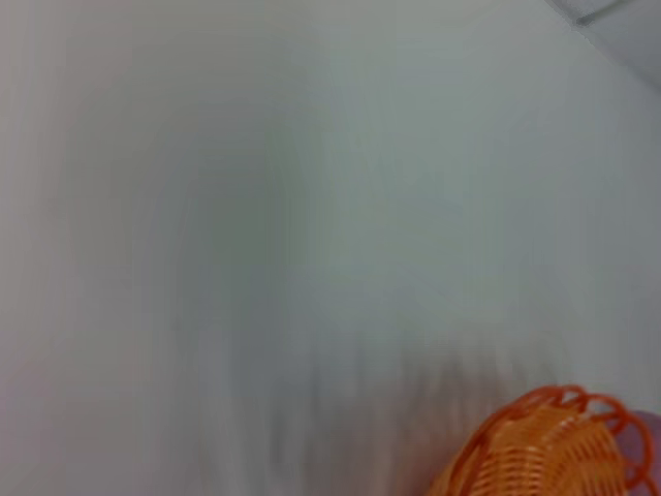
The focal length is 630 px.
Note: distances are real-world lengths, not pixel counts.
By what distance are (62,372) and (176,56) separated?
4.87 inches

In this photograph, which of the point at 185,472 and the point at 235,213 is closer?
the point at 185,472

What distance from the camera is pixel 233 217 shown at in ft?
0.786

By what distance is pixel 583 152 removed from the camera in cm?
50.0

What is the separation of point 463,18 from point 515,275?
0.170 m

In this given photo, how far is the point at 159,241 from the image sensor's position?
0.703 feet

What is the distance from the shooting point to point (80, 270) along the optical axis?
0.192 meters

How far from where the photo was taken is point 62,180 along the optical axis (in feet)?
0.643

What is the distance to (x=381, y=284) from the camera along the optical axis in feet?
0.955

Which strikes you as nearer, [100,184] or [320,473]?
[100,184]

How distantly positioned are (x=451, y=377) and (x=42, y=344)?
0.642 ft

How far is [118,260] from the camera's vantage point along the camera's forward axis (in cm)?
20.2

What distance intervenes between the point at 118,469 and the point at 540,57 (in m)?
0.431

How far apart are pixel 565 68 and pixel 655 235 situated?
17.8cm

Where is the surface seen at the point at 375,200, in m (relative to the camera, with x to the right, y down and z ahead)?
(0.025, -0.024, 0.303)

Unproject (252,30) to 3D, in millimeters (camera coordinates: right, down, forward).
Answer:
(-30, -94, 271)

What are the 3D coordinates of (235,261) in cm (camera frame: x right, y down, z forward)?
(-3.3, 0.4, 23.5)

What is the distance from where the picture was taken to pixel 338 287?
0.888ft

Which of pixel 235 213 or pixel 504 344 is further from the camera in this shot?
pixel 504 344

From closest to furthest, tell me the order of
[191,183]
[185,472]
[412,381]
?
[185,472]
[191,183]
[412,381]

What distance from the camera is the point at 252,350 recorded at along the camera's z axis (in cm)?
23.0

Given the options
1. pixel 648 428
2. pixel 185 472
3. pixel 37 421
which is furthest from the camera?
pixel 648 428

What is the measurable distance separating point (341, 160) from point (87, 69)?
0.120 m
